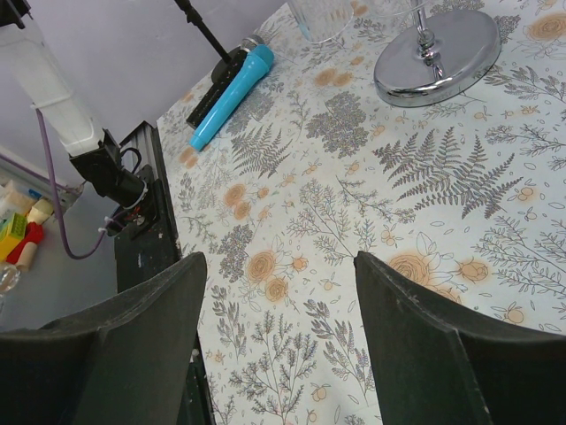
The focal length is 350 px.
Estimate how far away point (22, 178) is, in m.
0.882
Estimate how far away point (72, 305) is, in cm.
62.0
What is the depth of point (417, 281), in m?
0.304
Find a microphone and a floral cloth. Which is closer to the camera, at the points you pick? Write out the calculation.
Microphone: at (258, 62), depth ≈ 63.8 cm
Floral cloth: at (319, 173), depth ≈ 44.5 cm
Depths: 44.5 < 63.8
Answer: floral cloth
